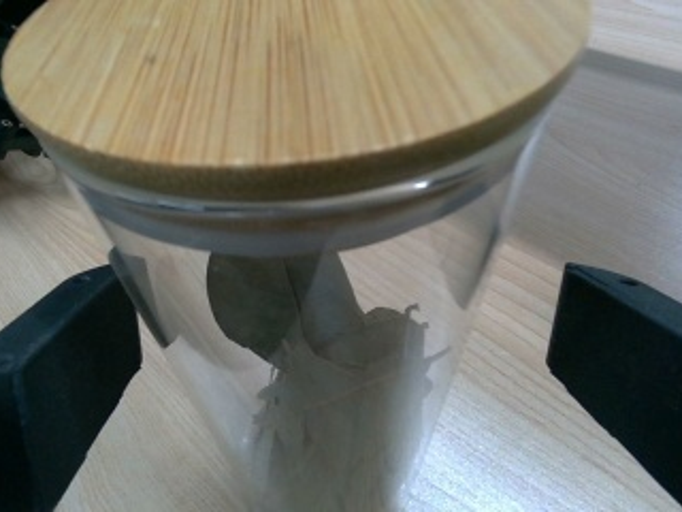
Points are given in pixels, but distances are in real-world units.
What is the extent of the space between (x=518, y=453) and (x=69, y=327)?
159 mm

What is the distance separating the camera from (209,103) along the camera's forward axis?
0.133ft

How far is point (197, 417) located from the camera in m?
0.179

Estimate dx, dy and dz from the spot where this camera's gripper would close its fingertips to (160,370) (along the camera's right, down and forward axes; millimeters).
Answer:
(-76, 42, 79)

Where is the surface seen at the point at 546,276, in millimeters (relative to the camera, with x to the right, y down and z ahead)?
(95, 9, 225)

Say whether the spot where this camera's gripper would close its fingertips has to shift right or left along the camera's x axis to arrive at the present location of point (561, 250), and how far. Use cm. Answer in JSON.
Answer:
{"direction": "right", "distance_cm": 10.8}

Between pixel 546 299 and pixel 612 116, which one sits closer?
pixel 546 299

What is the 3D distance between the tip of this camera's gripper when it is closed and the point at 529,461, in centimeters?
11.0

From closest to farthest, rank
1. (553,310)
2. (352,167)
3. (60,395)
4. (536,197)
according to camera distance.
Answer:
(352,167), (60,395), (553,310), (536,197)

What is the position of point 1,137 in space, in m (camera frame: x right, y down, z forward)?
(-0.172, -0.060, 0.219)

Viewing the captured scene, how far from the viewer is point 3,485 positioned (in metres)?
0.058

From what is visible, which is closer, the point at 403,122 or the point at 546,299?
the point at 403,122

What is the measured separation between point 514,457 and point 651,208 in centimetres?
16.2

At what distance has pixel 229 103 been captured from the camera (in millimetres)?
40

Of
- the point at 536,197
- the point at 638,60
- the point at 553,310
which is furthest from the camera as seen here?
the point at 638,60

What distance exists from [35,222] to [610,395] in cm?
28.6

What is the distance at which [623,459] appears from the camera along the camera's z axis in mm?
170

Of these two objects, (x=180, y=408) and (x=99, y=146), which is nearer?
(x=99, y=146)

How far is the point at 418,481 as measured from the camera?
165 millimetres

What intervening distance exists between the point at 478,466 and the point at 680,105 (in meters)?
0.284

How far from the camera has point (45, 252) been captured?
0.787ft

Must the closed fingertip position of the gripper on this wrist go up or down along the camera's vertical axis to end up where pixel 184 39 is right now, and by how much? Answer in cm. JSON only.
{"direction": "up", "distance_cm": 3.0}

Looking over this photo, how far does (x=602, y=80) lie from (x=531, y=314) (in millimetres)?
223

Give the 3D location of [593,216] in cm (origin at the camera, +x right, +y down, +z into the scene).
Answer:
(13.0, -2.0, 25.1)

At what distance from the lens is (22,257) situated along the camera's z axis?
0.780 feet

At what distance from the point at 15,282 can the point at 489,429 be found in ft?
0.768

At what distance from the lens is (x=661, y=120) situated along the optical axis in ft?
1.006
